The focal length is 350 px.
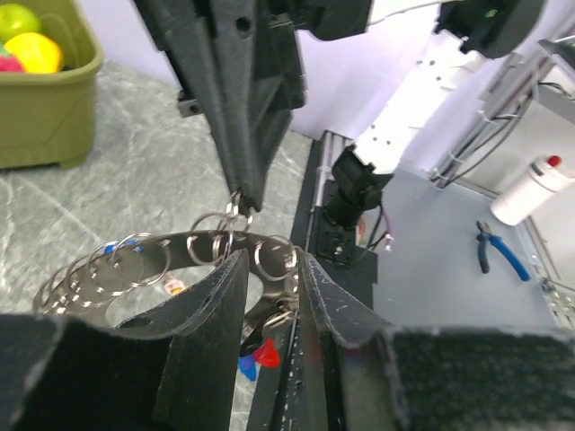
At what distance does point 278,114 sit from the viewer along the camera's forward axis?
0.658 ft

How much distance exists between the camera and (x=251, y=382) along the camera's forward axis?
41.4 cm

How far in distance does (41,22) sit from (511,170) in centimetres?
105.4

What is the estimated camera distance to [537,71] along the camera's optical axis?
2.118 feet

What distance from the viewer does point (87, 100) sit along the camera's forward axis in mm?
472

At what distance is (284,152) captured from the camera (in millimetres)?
743

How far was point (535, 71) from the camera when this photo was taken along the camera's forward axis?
2.126 feet

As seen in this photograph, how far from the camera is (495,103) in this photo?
71.8 centimetres

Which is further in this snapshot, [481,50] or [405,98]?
[405,98]

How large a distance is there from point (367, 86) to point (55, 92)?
23.13 inches

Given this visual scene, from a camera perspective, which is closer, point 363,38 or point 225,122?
point 225,122

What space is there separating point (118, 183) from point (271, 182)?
0.865 ft

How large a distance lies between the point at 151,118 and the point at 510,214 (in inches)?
32.30

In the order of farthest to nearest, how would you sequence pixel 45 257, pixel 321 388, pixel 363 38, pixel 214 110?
pixel 363 38 → pixel 45 257 → pixel 214 110 → pixel 321 388

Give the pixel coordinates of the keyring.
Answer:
(167, 260)

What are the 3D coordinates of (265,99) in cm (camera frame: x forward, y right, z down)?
(18.0, -1.1, -6.1)

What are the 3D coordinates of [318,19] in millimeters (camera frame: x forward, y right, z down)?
(253, 23, -144)

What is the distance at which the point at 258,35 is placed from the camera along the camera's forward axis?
0.561 feet
